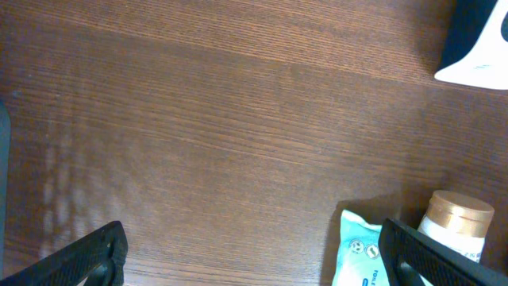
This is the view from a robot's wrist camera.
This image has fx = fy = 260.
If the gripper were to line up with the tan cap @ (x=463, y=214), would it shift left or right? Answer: Confirmed: right.
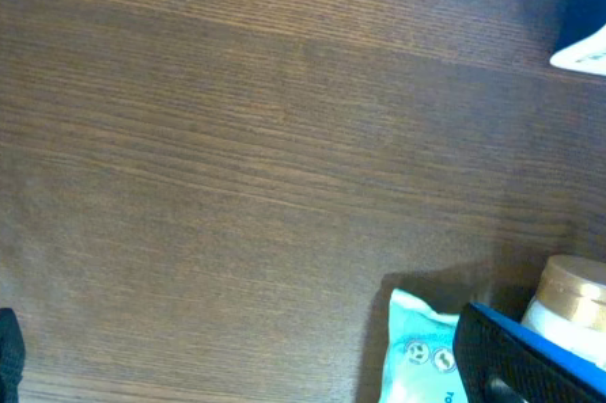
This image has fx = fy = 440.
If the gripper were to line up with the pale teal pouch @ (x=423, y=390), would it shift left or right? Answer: Confirmed: right.
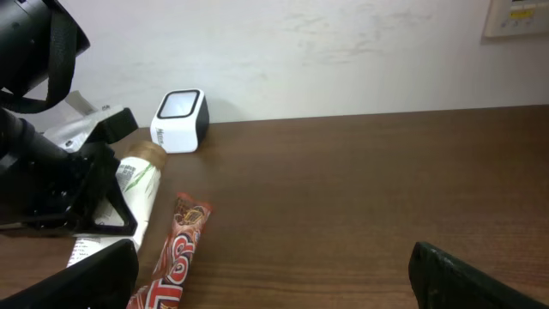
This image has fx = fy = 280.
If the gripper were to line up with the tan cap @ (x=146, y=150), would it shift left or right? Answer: Confirmed: left.
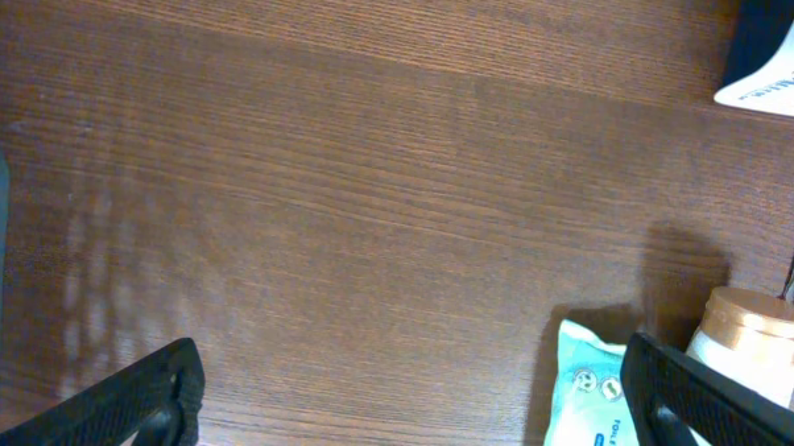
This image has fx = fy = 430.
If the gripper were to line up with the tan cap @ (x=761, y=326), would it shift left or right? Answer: Confirmed: right.
